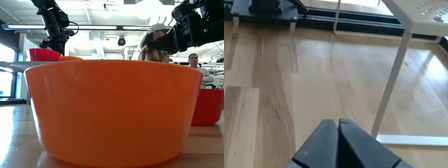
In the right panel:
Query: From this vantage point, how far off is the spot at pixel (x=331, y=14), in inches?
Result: approx. 26.1 inches
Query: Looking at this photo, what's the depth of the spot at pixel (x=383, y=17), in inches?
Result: approx. 27.3 inches
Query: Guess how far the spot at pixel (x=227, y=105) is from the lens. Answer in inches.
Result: approx. 15.0 inches
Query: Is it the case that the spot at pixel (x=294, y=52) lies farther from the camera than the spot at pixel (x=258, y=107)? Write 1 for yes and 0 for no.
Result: 1
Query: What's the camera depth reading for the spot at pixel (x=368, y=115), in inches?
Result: approx. 16.5 inches
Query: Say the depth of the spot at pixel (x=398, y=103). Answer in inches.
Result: approx. 17.9 inches
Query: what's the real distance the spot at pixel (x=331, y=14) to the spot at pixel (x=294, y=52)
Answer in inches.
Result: approx. 6.7 inches
